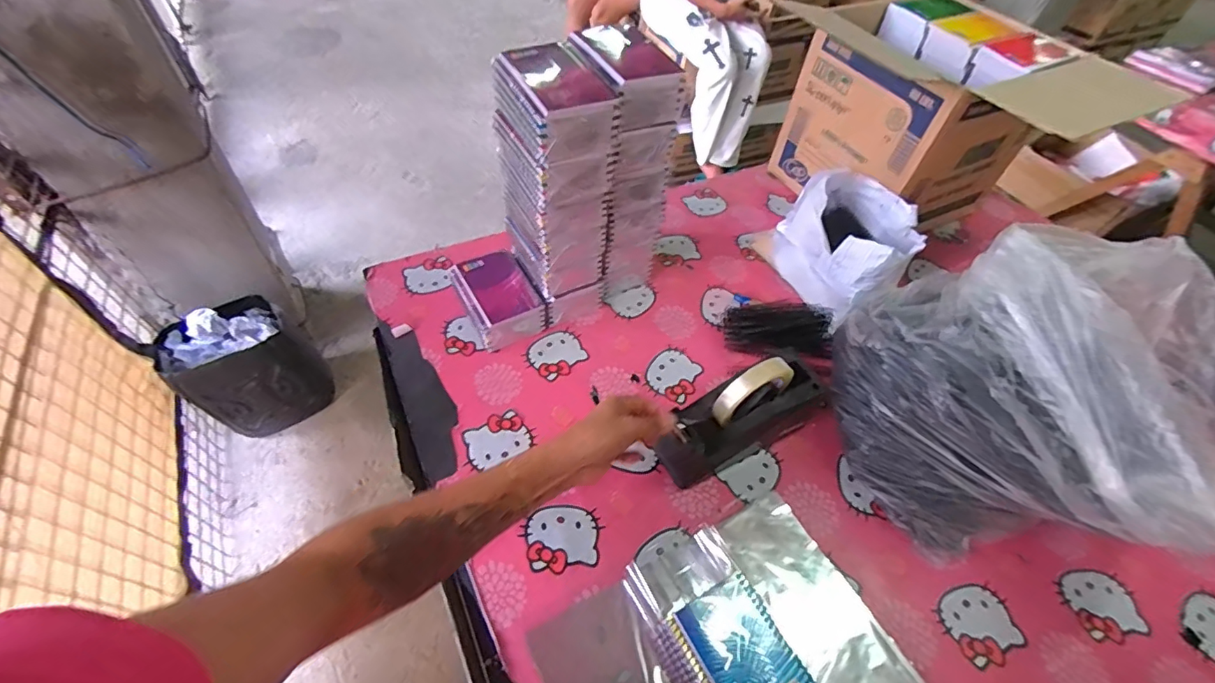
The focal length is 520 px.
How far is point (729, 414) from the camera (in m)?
0.592
